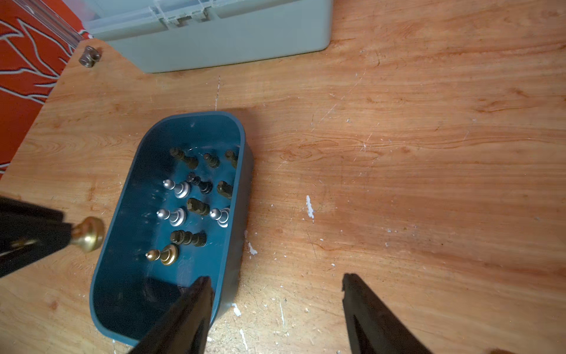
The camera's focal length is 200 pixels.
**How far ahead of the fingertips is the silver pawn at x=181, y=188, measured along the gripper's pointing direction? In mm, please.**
That'd be 197 mm.

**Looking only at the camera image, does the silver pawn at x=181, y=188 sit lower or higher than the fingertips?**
In the camera image, the silver pawn at x=181, y=188 appears higher than the fingertips.

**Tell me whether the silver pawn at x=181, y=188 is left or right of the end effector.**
I'm going with left.

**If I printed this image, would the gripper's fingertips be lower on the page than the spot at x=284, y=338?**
No.

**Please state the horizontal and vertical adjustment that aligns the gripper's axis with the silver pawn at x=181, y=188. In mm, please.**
The gripper should go 147 mm to the left and 68 mm down.

